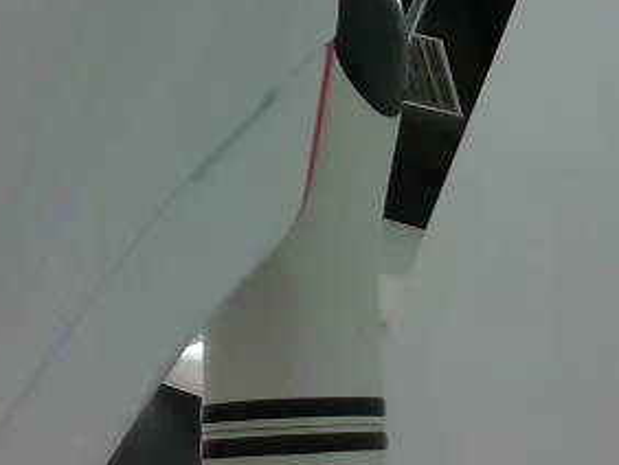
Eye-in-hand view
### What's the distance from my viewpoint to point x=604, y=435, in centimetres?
81.3

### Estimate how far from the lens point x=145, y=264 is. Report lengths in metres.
0.331

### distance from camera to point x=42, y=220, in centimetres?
27.2

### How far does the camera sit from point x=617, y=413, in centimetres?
81.6

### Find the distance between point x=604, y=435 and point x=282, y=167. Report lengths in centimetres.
47.3

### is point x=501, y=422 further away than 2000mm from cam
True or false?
False

